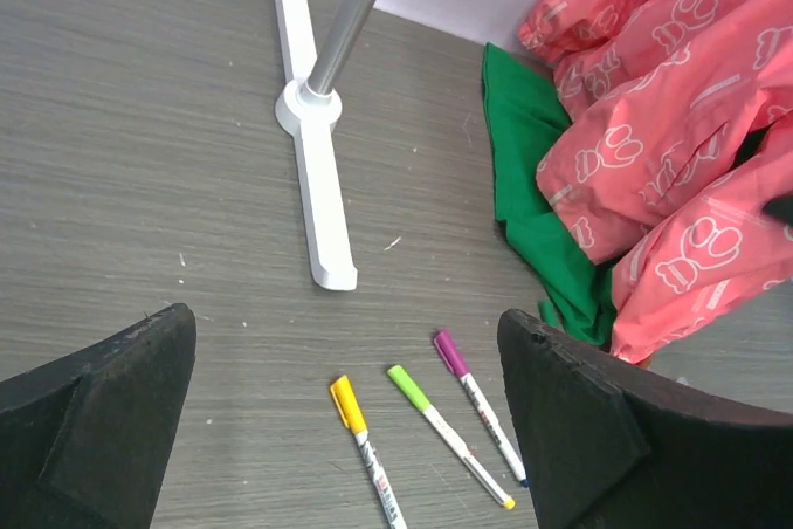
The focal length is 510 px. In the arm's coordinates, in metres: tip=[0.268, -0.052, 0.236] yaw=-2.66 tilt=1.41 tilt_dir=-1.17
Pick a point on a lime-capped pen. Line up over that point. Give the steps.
Lime-capped pen: at (399, 376)
Spot straight below the gripper: (208, 436)
Gap right in the picture ≈ 0.139 m
Gap up in the picture ≈ 0.052 m
Picture right, in the arm's axes = (cos(yaw), sin(yaw)) = (cos(-2.66), sin(-2.66)) = (-0.886, -0.463)
Picture up, in the arm's axes = (-sin(yaw), cos(yaw)) = (0.463, -0.886)
Move = gap right × picture right + gap up × picture up = 0.139 × (-0.886, -0.463) + 0.052 × (0.463, -0.886) = (-0.099, -0.110) m
New position = tip + move = (0.268, -0.052) + (-0.099, -0.110) = (0.169, -0.162) m
Length of the move = √((-0.099)² + (-0.110)²) = 0.148 m
Lined up already (within 0.02 m)? 0.148 ≥ 0.02, so no
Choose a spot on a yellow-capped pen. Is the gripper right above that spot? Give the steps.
Yellow-capped pen: at (340, 391)
Spot straight below the gripper: (208, 436)
Gap right in the picture ≈ 0.090 m
Gap up in the picture ≈ 0.036 m
Picture right, in the arm's axes = (cos(yaw), sin(yaw)) = (cos(-2.66), sin(-2.66)) = (-0.886, -0.463)
Picture up, in the arm's axes = (-sin(yaw), cos(yaw)) = (0.463, -0.886)
Move = gap right × picture right + gap up × picture up = 0.090 × (-0.886, -0.463) + 0.036 × (0.463, -0.886) = (-0.063, -0.074) m
New position = tip + move = (0.268, -0.052) + (-0.063, -0.074) = (0.205, -0.126) m
Length of the move = √((-0.063)² + (-0.074)²) = 0.097 m
Lined up (within 0.02 m)? 0.097 ≥ 0.02, so no
